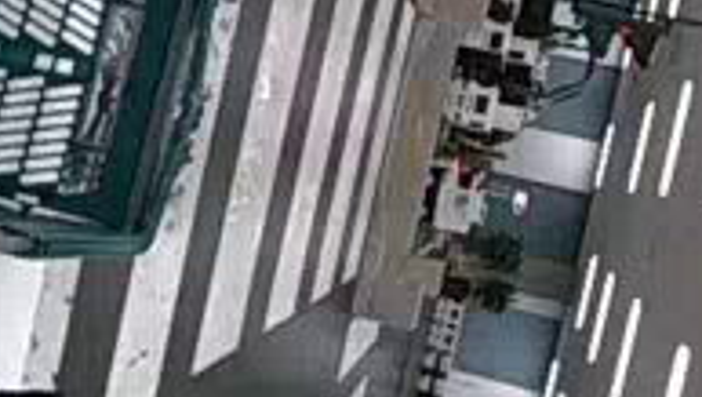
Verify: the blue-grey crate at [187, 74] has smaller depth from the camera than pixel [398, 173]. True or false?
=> true
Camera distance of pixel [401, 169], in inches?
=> Maybe 281.8in.
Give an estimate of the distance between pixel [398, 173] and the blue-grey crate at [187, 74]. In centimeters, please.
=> The distance is about 665.3cm.
